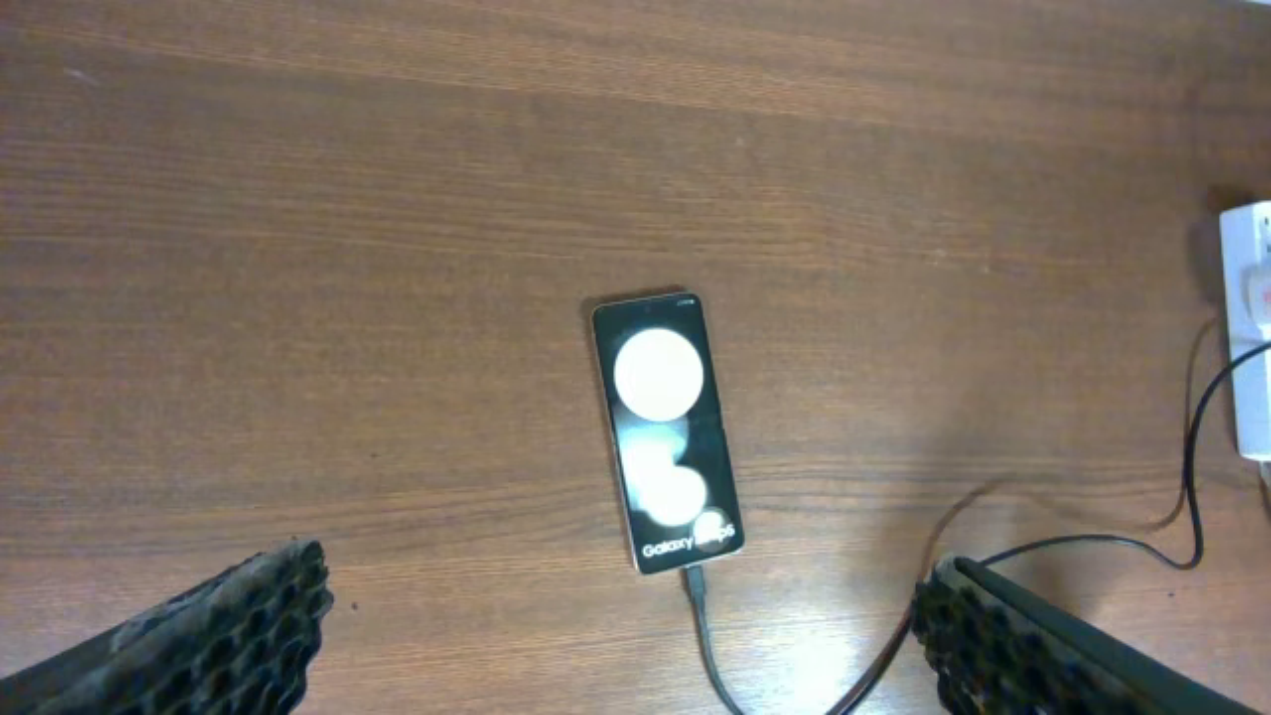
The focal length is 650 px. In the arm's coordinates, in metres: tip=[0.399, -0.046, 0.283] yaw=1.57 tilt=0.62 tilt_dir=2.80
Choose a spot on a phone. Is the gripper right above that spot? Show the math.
Phone: at (678, 489)
Where the gripper would land: (515, 474)
Offset right in the image ≈ 0.098 m
Offset up in the image ≈ -0.009 m
Image right, in the arm's axes = (cos(yaw), sin(yaw)) = (cos(1.57), sin(1.57)) = (0.001, 1.000)
Image up, in the arm's axes = (-sin(yaw), cos(yaw)) = (-1.000, 0.001)
Move = offset right × image right + offset up × image up = 0.098 × (0.001, 1.000) + (-0.009) × (-1.000, 0.001) = (0.009, 0.098) m
Target = tip + move = (0.399, -0.046) + (0.009, 0.098) = (0.408, 0.052) m
Distance to move = √(0.009² + 0.098²) = 0.098 m
Lined up (within 0.02 m)? 0.098 ≥ 0.02, so no
